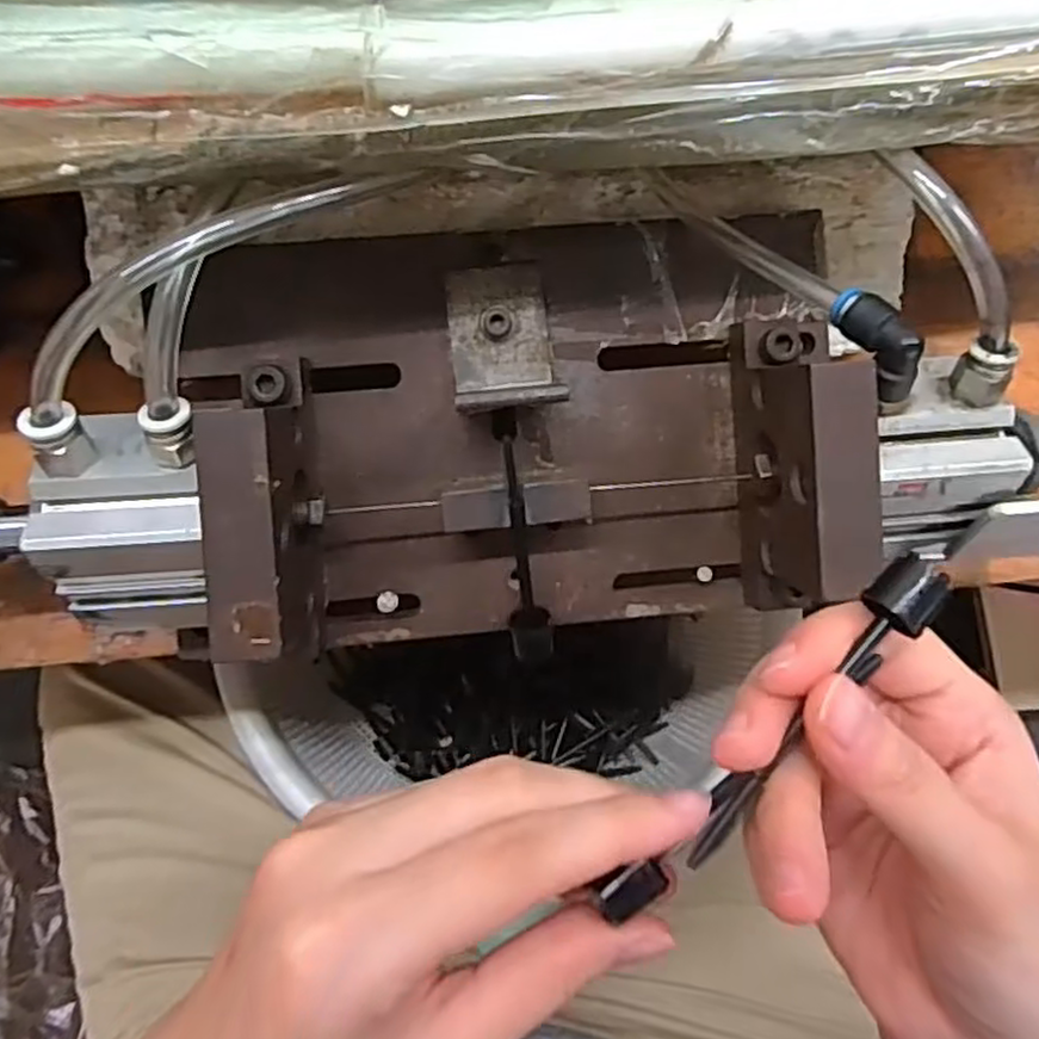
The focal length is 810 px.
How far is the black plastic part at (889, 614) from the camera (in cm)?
18.7
